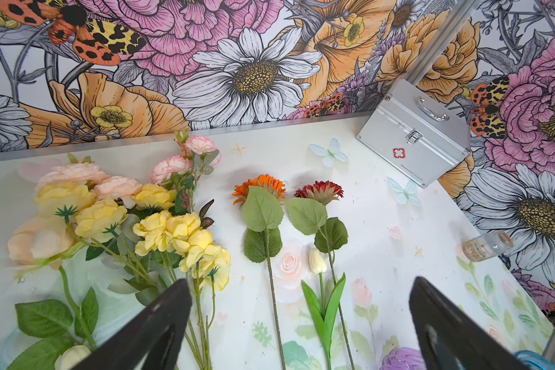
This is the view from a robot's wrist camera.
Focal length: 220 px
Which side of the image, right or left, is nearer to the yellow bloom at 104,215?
Left.
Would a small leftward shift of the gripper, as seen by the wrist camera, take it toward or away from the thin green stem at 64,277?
Toward.
